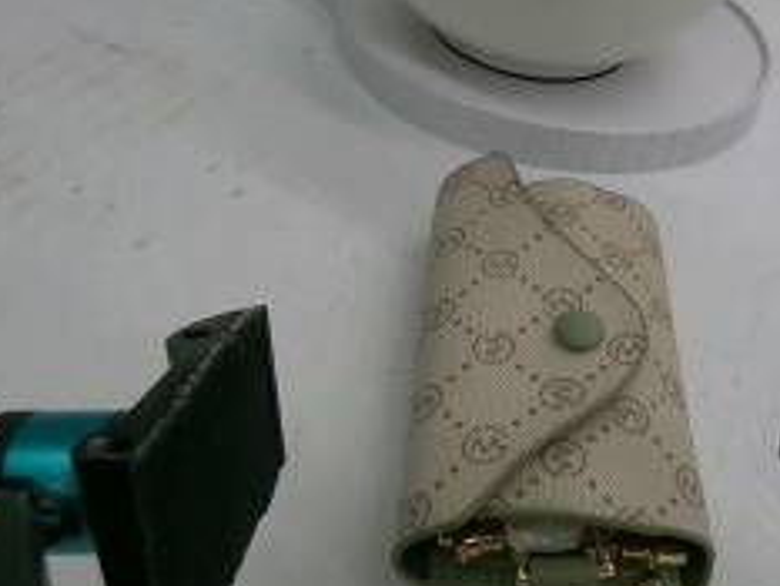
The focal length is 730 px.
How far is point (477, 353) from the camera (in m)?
0.14
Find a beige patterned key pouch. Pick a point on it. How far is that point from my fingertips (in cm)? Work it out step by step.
Where the fingertips would meet: at (531, 433), depth ≈ 11.2 cm
Beige patterned key pouch: at (550, 497), depth ≈ 12.9 cm
Ahead = object depth - fingertip depth = 12.9 - 11.2 = 1.7 cm
Right of the fingertips ≈ 0.5 cm
Down from the fingertips ≈ 1.2 cm
Total distance = √(ahead² + right² + down²) = √(1.7² + 0.5² + 1.2²) = 2.1 cm
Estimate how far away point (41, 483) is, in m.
0.08
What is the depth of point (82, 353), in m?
0.17
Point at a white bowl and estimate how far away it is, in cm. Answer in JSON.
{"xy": [540, 31], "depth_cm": 21.6}
